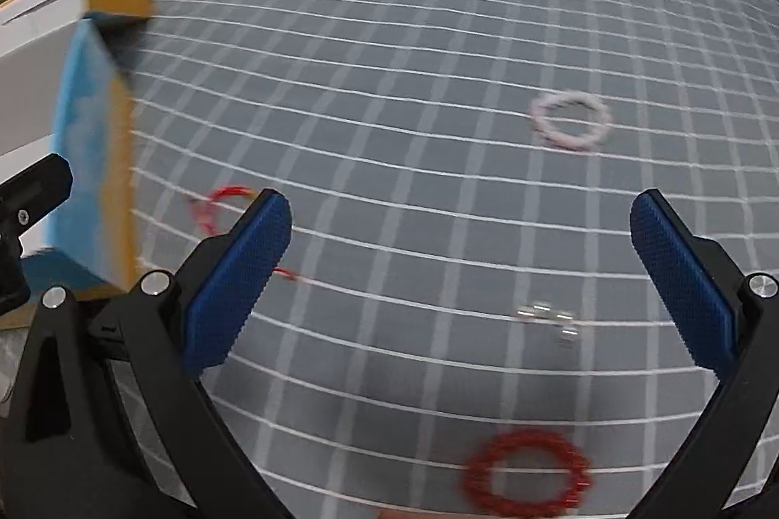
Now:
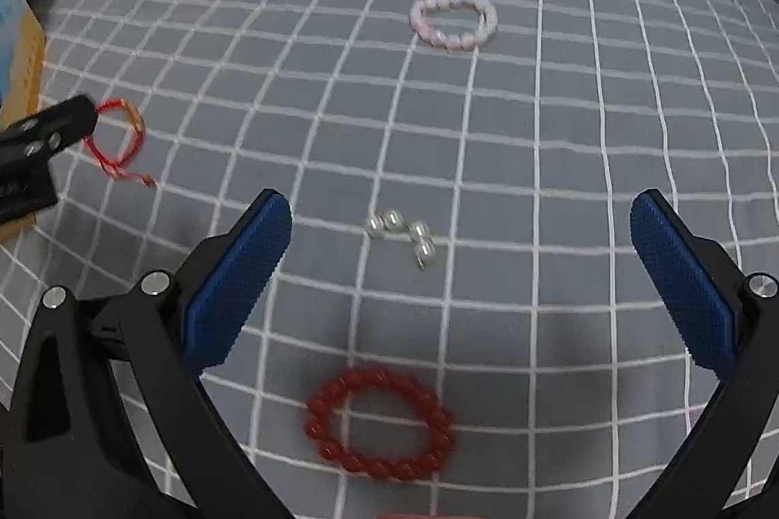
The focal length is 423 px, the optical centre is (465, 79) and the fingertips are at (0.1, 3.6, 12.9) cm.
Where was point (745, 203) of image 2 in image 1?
out of view
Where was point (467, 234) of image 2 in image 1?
[604, 317]
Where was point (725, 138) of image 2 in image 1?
out of view
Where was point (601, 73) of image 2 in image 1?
[699, 166]
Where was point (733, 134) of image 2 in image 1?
out of view
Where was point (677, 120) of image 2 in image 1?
[759, 206]
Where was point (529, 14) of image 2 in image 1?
[633, 109]
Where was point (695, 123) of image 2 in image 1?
[773, 207]
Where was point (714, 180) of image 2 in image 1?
out of view
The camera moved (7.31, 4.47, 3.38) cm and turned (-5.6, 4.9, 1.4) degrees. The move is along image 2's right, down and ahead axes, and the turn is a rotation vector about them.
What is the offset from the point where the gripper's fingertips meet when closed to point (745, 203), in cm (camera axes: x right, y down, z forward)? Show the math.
In image 1: out of view, so can't triangulate
Depth ≈ 24.9 cm
Right of the camera ≈ 20.3 cm
Down from the camera ≈ 9.0 cm
Offset = (right, down, depth) − fingertips = (20.3, 9.0, 24.9) − (0.1, 3.6, 12.9) = (20.2, 5.4, 12.0) cm
Between the fingers? no
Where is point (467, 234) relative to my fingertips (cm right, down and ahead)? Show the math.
In image 1: (604, 317)
Lens distortion: too large to triangulate
Depth ≈ 23.3 cm
Right of the camera ≈ 0.1 cm
Down from the camera ≈ 9.0 cm
Offset = (right, down, depth) − fingertips = (0.1, 9.0, 23.3) − (0.1, 3.6, 12.9) = (0.0, 5.4, 10.4) cm
Between the fingers? no
